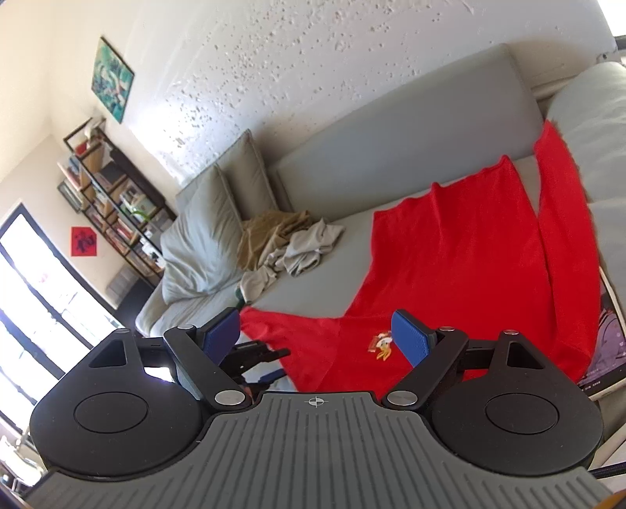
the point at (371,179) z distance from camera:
82.1 centimeters
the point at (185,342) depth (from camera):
8.2 centimeters
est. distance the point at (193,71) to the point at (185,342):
126.5 centimeters
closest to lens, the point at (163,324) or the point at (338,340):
the point at (338,340)
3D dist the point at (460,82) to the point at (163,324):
153.4 centimeters
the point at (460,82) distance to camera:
54.6 centimeters
